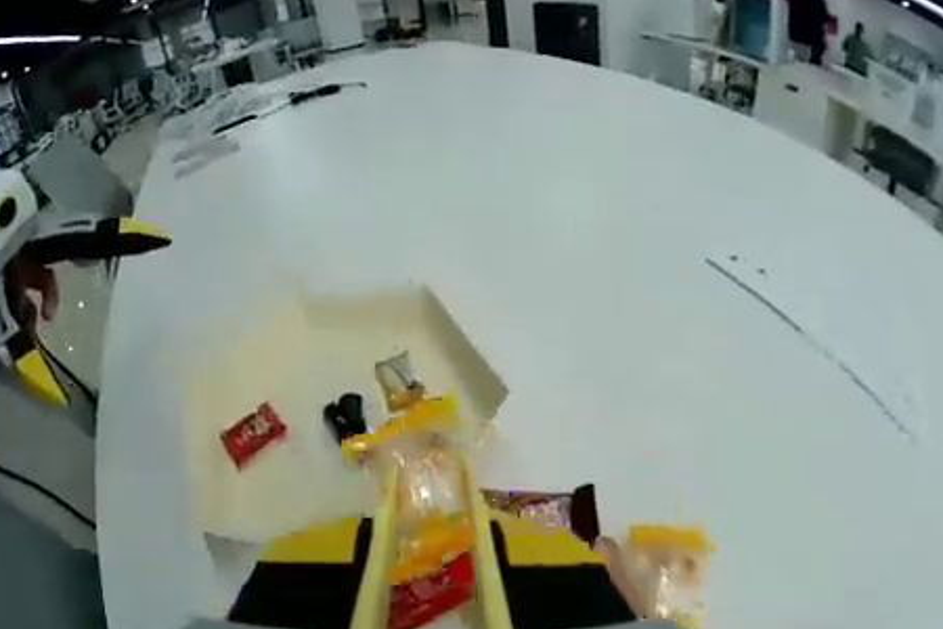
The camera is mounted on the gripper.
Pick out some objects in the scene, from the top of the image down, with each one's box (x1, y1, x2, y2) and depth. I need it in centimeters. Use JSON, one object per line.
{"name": "beige tray", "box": [184, 287, 507, 541], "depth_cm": 33.2}
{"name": "black plastic object", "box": [323, 392, 367, 442], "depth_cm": 27.2}
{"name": "red candy packet", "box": [220, 403, 287, 470], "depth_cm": 26.3}

